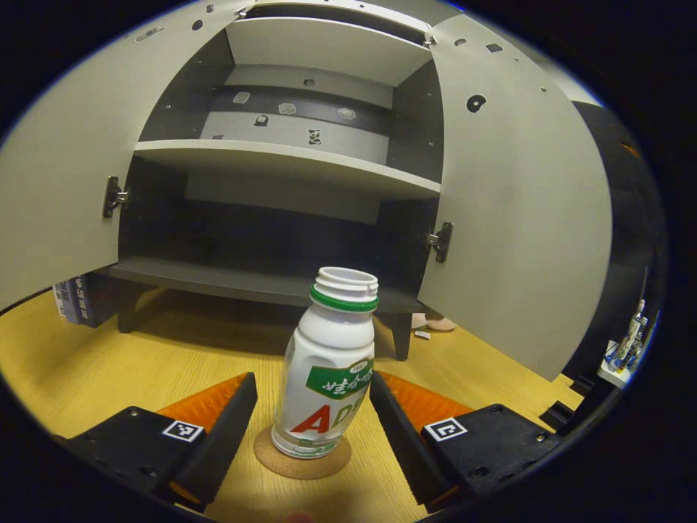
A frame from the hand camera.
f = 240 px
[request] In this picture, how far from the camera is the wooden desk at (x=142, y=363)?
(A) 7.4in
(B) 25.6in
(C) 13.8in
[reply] A
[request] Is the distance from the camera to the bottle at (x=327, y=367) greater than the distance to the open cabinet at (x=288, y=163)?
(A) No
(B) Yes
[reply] A
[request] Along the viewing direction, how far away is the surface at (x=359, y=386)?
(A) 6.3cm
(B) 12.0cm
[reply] B
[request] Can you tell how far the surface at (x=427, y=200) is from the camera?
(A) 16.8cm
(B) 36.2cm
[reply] B
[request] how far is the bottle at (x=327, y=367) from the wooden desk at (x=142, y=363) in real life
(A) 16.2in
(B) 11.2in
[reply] B
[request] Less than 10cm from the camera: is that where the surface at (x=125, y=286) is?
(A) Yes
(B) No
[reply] B
